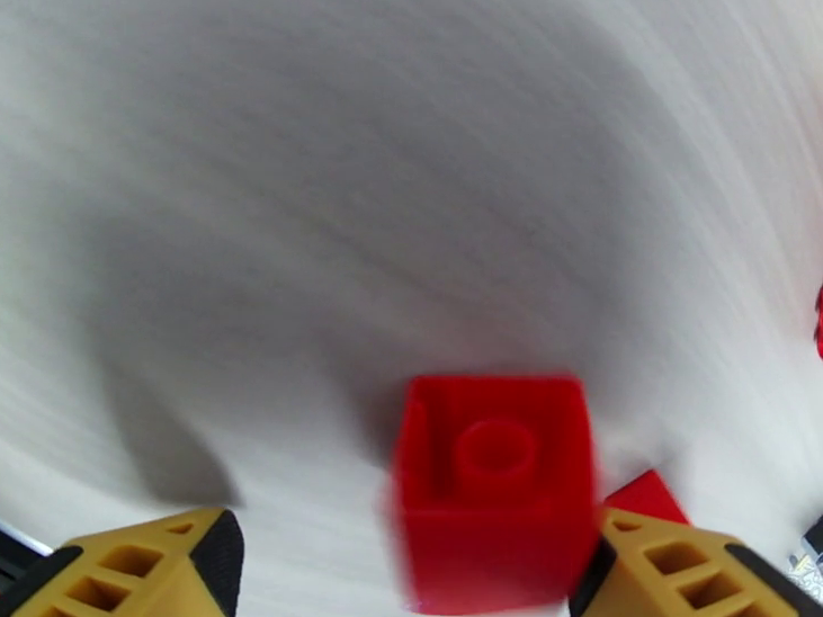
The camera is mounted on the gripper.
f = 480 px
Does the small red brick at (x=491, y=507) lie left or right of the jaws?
right
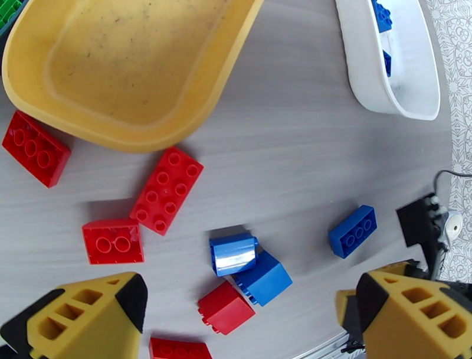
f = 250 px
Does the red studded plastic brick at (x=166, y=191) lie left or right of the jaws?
left
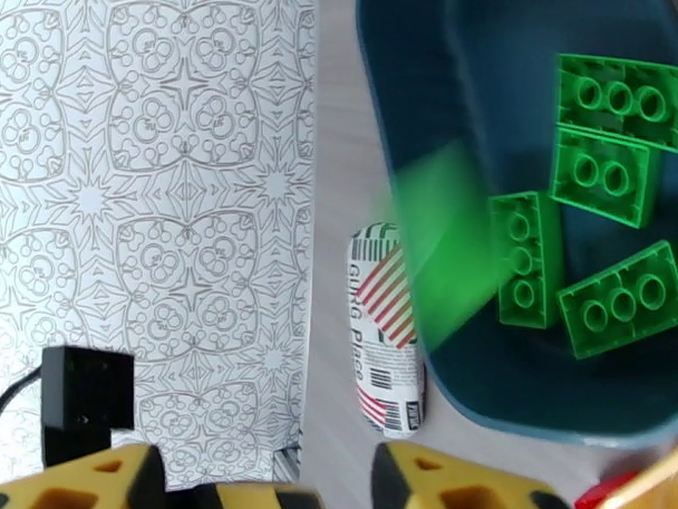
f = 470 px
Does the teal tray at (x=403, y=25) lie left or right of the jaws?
right
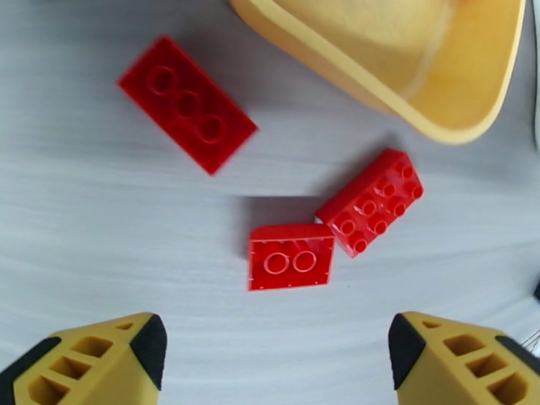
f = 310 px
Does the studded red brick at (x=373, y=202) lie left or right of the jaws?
right
